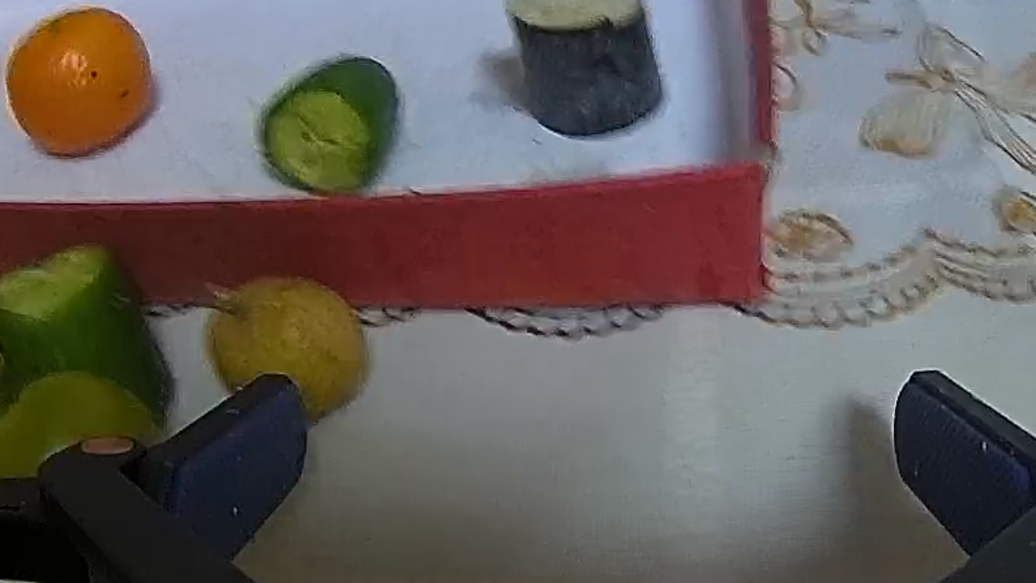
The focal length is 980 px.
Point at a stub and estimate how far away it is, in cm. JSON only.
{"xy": [589, 55], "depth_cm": 23.1}
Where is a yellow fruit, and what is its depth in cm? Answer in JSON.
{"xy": [289, 342], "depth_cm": 16.5}
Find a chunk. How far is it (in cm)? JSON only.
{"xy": [77, 328], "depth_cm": 16.1}
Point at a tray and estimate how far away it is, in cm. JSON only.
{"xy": [247, 243], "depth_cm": 18.5}
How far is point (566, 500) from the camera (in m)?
0.158
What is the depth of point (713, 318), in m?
0.192
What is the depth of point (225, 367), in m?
0.166
